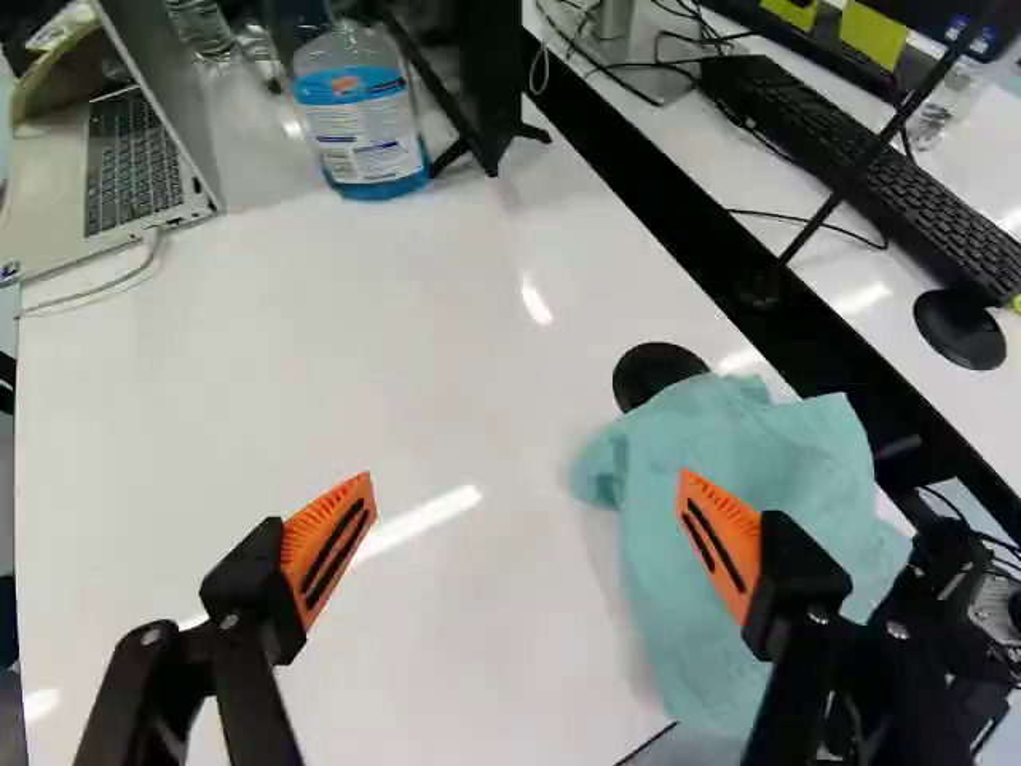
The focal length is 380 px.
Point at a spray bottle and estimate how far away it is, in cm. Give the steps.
Pixel: (362, 118)
Edges: (310, 130), (409, 93)
Apparent size = √((409 - 310)² + (130 - 93)²) = 106 px
Physical size ≈ 9.5 cm
Depth = focal length · physical size / apparent size = 380 · 9.5 / 106 = 34.1 cm
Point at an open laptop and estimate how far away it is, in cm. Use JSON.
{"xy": [144, 161], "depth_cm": 41.3}
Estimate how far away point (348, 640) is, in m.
0.24
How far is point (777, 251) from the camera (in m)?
0.37
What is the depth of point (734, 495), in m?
0.24
